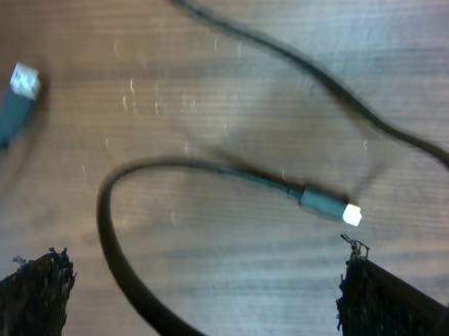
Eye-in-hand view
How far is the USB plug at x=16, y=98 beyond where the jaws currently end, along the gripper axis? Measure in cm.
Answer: 12.5 cm.
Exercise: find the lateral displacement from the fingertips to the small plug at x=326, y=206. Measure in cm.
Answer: Right 6.0 cm.
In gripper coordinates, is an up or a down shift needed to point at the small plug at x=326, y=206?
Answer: Down.
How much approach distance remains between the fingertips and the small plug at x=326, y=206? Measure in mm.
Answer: 73 mm.
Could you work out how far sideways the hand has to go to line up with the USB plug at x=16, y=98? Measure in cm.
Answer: Left 12.0 cm.
